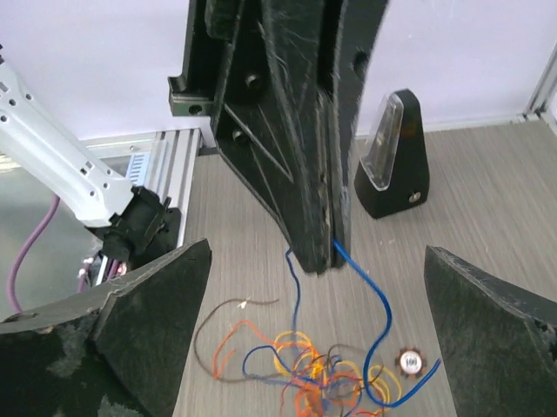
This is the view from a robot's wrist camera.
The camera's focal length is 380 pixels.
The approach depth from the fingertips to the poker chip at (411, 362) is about 7.2 cm.
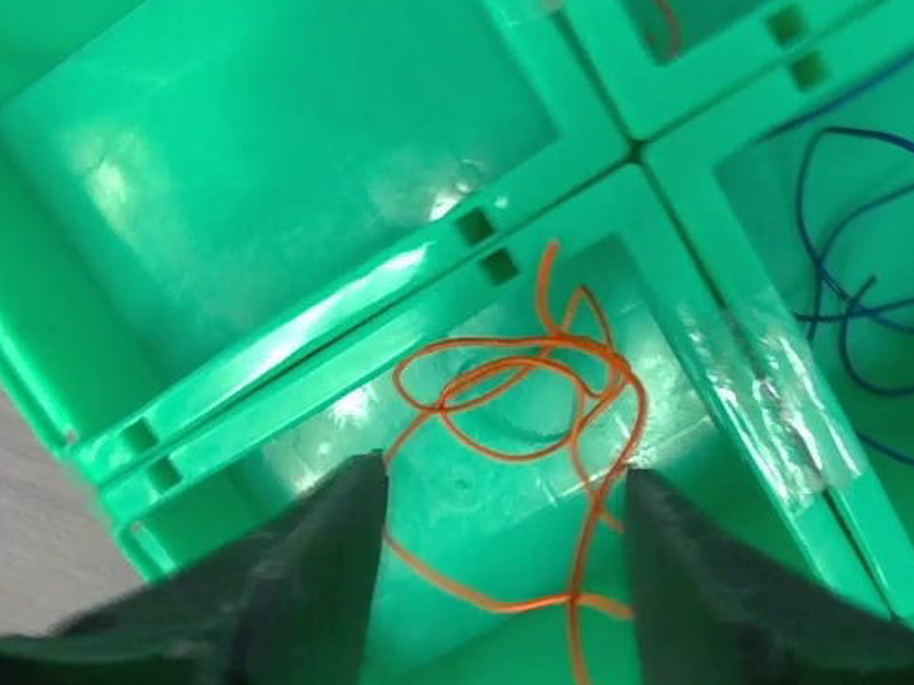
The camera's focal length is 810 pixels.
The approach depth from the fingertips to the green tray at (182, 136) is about 12.8 cm.
